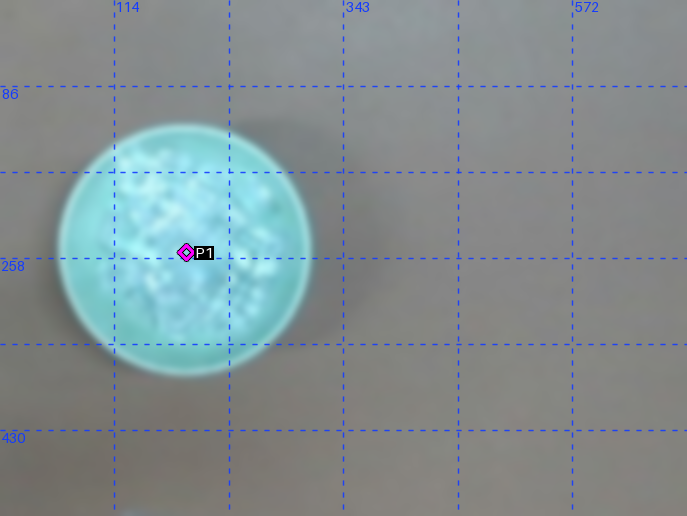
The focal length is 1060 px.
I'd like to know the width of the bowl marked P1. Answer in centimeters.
13.9 cm
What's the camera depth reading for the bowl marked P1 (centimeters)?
59.4 cm
